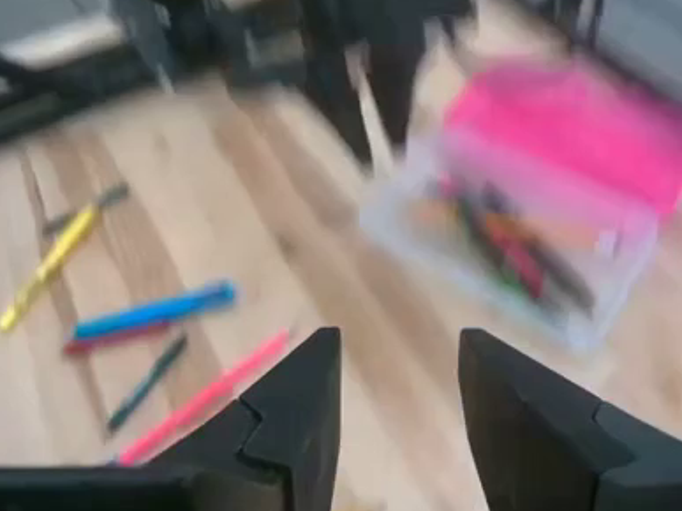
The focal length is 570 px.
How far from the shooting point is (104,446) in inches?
16.50

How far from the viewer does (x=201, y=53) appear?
66.1 cm

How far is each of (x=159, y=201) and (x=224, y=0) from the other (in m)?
0.32

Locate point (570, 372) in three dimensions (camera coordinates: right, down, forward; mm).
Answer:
(171, 87, 425)

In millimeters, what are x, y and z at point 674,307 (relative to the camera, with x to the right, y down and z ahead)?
(263, 41, 448)

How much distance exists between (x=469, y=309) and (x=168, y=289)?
25.5 cm

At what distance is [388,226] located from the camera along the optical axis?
0.51m

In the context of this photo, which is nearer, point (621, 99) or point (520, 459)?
point (520, 459)

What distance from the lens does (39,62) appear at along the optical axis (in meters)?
0.70

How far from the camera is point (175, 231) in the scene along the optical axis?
1.741 feet

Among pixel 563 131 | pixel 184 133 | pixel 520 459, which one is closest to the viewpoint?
pixel 520 459

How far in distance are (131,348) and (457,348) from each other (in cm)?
26.1

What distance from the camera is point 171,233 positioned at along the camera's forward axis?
53.0 cm

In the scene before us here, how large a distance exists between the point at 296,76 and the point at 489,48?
37.8cm

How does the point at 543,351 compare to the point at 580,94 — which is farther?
the point at 580,94

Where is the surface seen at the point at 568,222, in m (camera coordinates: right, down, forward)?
(0.197, -0.028, 0.495)

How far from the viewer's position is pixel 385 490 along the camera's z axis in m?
0.39

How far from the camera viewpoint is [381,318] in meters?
0.46

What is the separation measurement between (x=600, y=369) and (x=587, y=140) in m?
0.24

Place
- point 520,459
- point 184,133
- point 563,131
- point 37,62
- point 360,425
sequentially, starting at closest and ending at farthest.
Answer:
1. point 520,459
2. point 360,425
3. point 563,131
4. point 184,133
5. point 37,62

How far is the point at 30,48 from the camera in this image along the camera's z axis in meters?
0.72

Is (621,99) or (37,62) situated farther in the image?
(37,62)

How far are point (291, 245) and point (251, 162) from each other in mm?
115
